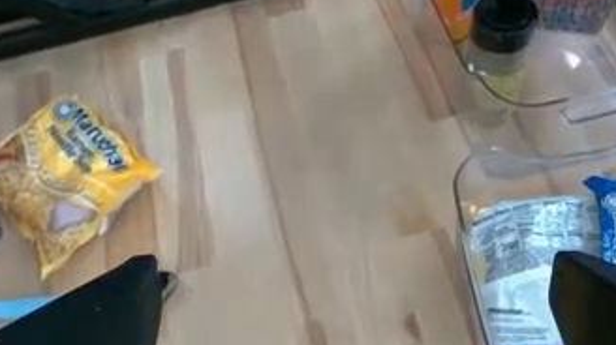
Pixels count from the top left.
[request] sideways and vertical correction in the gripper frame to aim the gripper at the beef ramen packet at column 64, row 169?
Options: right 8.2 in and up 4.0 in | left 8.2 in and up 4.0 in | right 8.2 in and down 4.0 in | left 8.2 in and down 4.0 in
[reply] left 8.2 in and down 4.0 in
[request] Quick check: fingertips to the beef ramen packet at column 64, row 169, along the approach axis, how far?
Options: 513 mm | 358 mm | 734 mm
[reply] 358 mm
